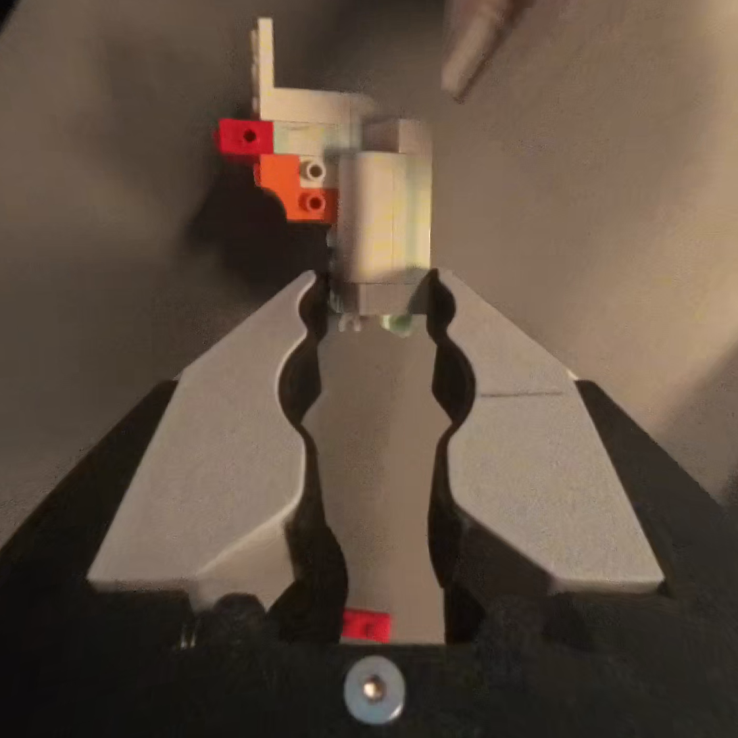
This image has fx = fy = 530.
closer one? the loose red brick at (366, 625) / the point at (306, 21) point at (306, 21)
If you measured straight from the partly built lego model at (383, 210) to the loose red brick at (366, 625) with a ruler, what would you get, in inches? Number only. 5.2
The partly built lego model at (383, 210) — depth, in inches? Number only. 5.1
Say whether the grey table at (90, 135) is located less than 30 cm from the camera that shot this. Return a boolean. true
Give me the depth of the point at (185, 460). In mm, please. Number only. 81
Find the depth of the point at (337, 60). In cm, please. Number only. 15.3
